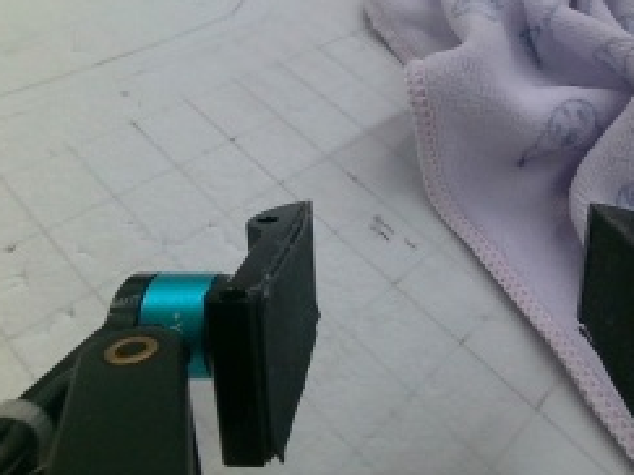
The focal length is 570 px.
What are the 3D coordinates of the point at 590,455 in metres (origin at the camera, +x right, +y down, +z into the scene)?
(0.065, 0.052, 0.128)

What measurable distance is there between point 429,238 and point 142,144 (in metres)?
0.091

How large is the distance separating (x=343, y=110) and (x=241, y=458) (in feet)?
0.472

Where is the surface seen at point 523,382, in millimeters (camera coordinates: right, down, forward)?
(52, 37, 139)

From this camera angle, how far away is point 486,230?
16.8cm

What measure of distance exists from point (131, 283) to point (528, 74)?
14.6 centimetres

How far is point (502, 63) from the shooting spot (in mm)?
174

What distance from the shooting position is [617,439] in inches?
5.09

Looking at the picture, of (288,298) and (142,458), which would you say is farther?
(288,298)

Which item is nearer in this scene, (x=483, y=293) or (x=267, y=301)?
(x=267, y=301)

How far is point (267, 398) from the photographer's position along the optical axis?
75 millimetres

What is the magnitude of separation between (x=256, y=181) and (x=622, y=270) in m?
0.113

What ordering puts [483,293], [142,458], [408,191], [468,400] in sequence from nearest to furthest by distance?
1. [142,458]
2. [468,400]
3. [483,293]
4. [408,191]

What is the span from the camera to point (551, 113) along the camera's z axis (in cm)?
16.4

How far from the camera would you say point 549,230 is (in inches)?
6.65

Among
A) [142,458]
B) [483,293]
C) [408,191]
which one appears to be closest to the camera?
[142,458]

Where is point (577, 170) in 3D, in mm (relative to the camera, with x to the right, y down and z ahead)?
(78, -20, 159)

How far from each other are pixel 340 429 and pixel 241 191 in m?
0.075

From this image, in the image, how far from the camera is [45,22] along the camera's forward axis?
21.4 centimetres

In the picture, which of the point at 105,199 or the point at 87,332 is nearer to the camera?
the point at 87,332

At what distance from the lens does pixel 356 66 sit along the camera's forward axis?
0.711 ft

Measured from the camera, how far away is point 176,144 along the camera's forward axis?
181 mm
